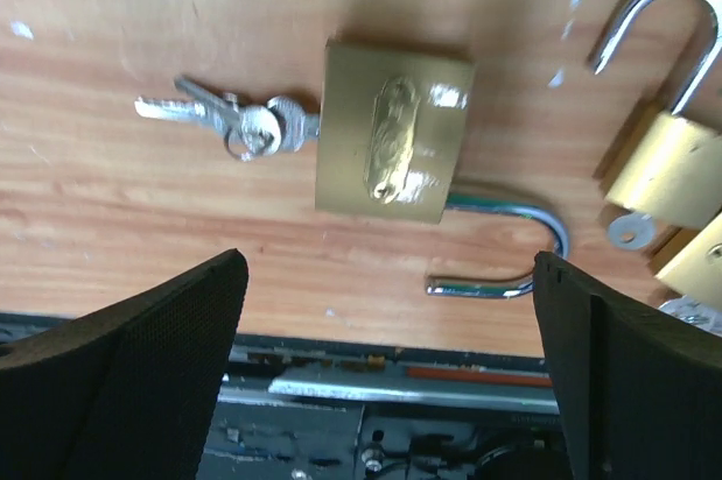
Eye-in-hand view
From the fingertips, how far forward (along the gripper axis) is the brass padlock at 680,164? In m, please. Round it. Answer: 0.05 m
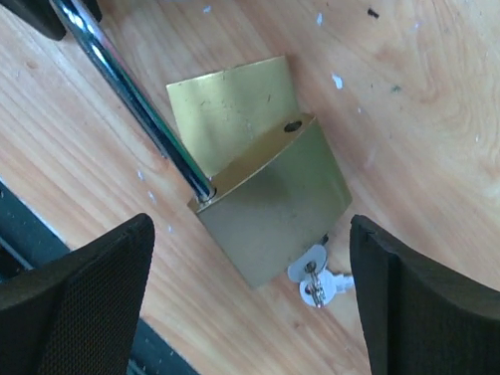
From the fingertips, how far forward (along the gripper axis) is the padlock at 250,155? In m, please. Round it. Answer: 0.03 m
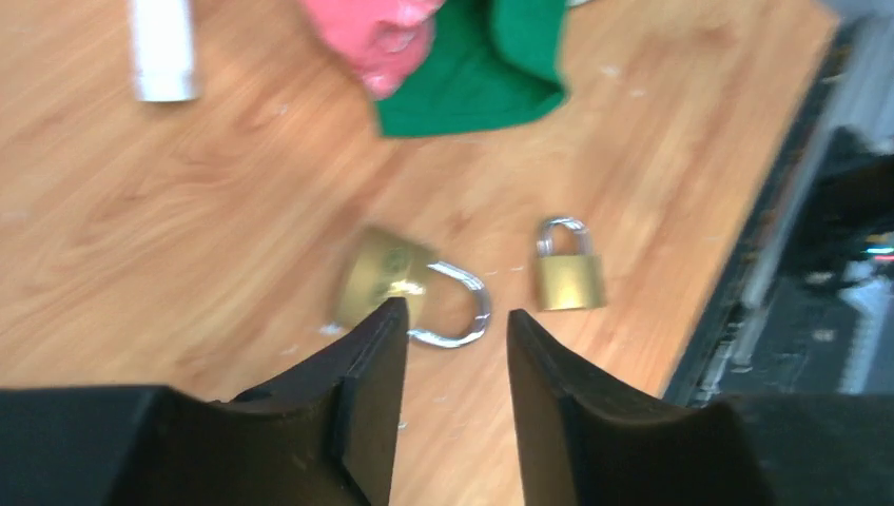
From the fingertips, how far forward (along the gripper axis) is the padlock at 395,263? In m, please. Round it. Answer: 0.11 m
